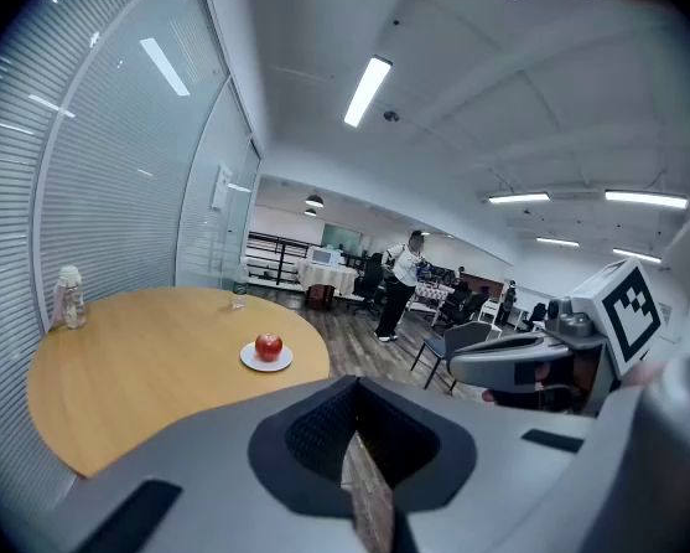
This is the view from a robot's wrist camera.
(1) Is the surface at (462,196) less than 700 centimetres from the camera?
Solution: Yes
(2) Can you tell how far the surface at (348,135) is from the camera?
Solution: About 326 centimetres.
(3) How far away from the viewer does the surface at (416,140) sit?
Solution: It's 307 centimetres away.
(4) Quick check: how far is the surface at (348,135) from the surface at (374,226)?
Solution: I'd say 262 centimetres.
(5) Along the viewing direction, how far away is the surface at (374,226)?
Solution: The camera is 538 centimetres from the surface at (374,226).
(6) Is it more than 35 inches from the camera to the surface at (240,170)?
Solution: Yes
